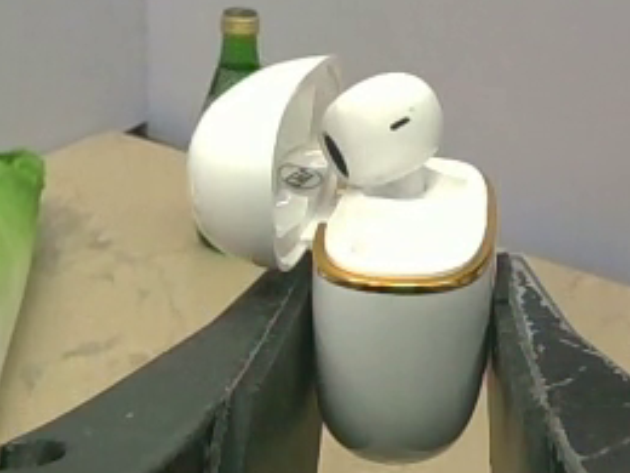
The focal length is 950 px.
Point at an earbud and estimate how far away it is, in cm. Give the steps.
Pixel: (381, 127)
Edge pixels: (323, 134), (439, 134)
Span in pixels = 439 - 323 = 116 px
Actual span: about 1.6 cm
Depth = focal length * actual span / span in pixels = 950 * 1.6 / 116 = 13.1 cm
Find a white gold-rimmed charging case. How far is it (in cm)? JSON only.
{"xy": [403, 265], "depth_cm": 11.1}
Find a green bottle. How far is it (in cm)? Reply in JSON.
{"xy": [241, 23], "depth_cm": 68.6}
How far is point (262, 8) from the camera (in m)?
0.889
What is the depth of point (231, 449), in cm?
7.9
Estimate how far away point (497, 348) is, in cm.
11.0
